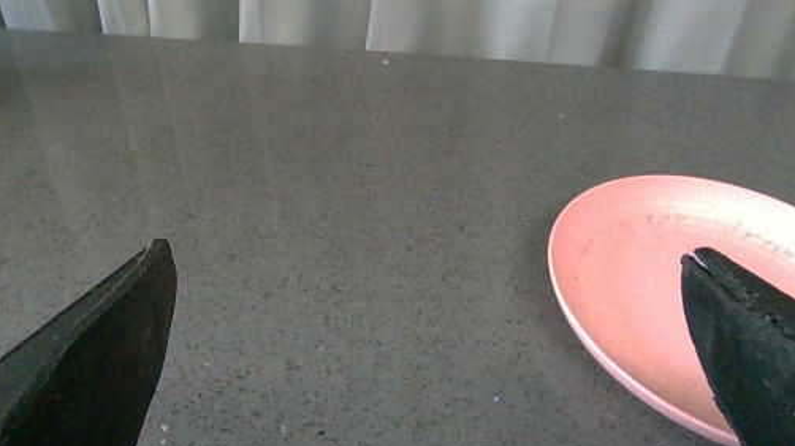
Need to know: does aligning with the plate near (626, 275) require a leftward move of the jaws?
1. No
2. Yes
1
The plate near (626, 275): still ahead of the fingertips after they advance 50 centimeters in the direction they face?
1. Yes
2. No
2
